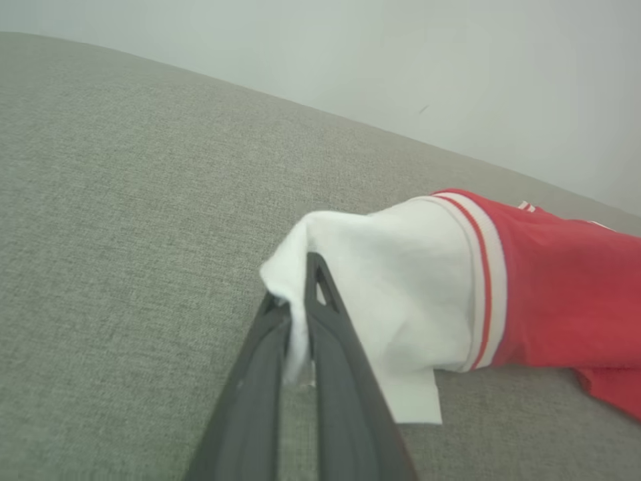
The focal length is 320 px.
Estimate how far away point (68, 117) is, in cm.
22.6
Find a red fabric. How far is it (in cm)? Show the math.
Pixel: (614, 308)
Edges: (568, 367), (629, 235)
Apparent size = √((629 - 568)² + (367 - 235)²) = 145 px
Actual size ≈ 7.7 cm
Depth = focal length · actual size / apparent size = 320 · 7.7 / 145 = 17.0 cm
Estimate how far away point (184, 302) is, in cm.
15.4
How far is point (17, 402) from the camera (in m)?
0.115
